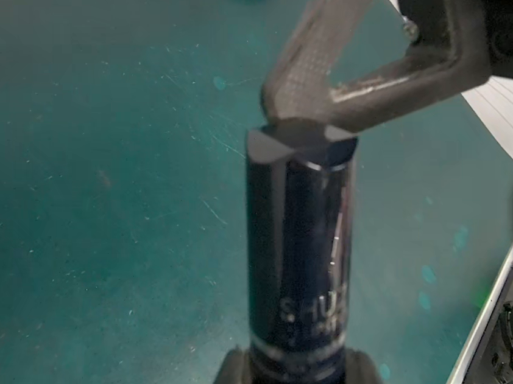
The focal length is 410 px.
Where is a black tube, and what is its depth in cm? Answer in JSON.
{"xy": [283, 227], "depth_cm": 7.0}
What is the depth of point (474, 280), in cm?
46.0
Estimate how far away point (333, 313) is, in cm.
7.5
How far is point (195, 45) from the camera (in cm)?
39.6
